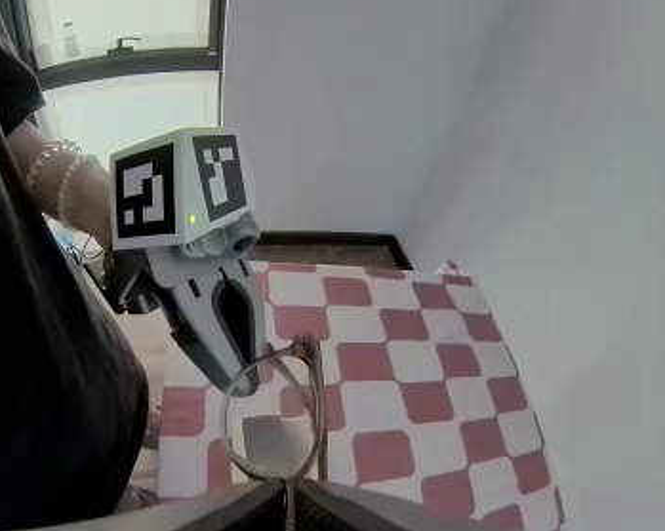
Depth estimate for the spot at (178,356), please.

33.7 cm

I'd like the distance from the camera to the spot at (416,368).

42.8 cm

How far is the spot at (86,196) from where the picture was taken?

18.1 cm

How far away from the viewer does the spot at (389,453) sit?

32.1 cm

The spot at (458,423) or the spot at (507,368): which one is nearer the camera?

The spot at (458,423)

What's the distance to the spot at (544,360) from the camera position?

90.4 cm

